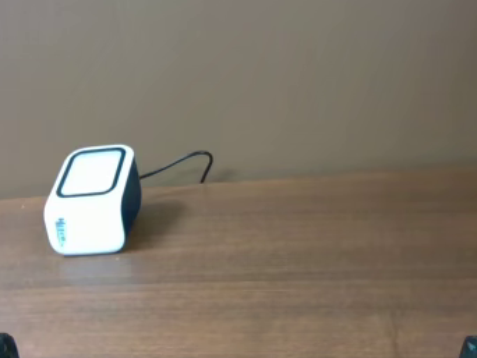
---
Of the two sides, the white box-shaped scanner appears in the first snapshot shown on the left.
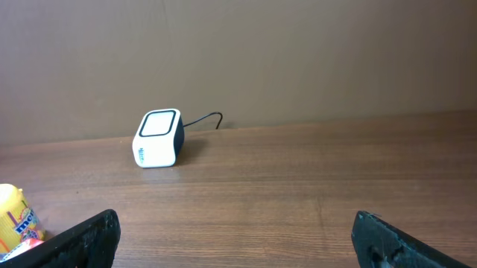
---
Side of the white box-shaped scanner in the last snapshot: left.
